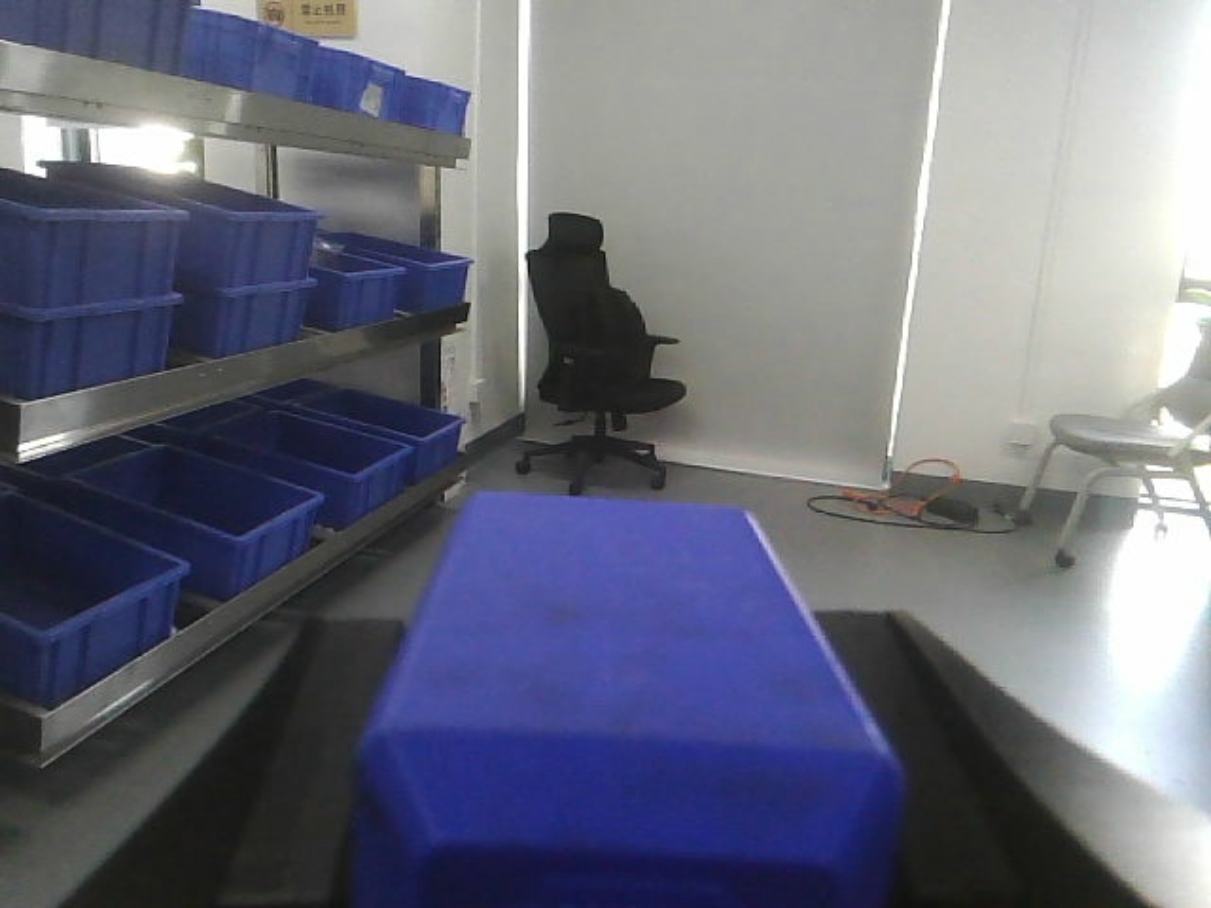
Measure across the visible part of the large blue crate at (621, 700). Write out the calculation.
Actual span ≈ 3.8 cm
Edge pixels: (379, 700), (859, 700)
Apparent span = 859 - 379 = 480 px
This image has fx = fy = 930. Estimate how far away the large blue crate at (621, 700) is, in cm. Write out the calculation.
Depth = focal length × actual span / apparent span = 930 × 3.8 / 480 = 7.4 cm
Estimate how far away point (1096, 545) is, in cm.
341.3
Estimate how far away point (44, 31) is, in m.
1.422
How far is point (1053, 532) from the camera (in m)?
3.541
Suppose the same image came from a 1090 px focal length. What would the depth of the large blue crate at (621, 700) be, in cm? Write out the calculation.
Depth = focal length × actual span / apparent span = 1090 × 3.8 / 480 = 8.6 cm
